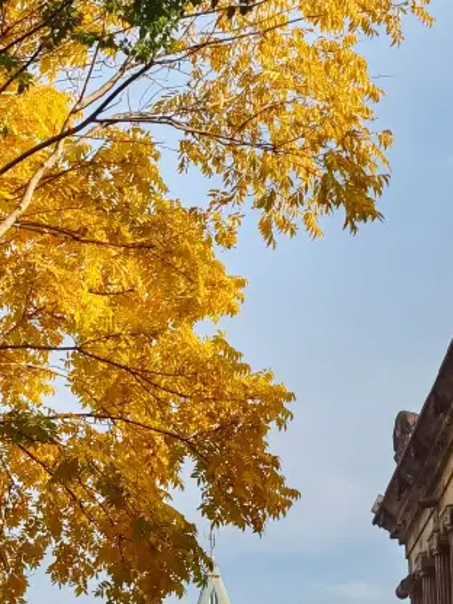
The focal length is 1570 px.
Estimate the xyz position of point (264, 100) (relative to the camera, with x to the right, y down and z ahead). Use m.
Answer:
(0.39, -2.05, 16.10)

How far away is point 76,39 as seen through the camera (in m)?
12.5

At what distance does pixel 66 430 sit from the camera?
1673 centimetres

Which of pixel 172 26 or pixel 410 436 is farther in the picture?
pixel 410 436

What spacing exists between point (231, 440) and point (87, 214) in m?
2.79

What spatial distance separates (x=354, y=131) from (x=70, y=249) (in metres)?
3.23

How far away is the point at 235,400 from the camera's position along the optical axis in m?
16.7

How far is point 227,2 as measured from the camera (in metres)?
15.6

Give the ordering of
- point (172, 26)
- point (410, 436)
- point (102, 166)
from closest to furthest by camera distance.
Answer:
point (172, 26), point (102, 166), point (410, 436)

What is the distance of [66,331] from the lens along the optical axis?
1680 cm

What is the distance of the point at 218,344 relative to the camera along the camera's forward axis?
1726 cm

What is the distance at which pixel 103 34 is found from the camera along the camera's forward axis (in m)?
13.6

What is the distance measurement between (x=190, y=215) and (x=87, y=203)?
4.17 ft

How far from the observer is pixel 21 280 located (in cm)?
1647

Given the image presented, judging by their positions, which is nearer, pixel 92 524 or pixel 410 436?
pixel 92 524

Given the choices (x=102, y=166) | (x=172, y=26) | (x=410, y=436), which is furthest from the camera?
(x=410, y=436)

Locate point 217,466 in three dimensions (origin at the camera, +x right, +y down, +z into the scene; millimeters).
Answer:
(-98, 1706, 16233)

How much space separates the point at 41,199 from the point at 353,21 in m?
3.71

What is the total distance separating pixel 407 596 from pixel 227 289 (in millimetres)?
15034

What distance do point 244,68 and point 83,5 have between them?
1836 millimetres

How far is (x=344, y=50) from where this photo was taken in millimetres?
16262

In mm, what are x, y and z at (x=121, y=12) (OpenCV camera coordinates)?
(-915, -2515, 13742)

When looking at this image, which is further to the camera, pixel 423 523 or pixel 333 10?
pixel 423 523
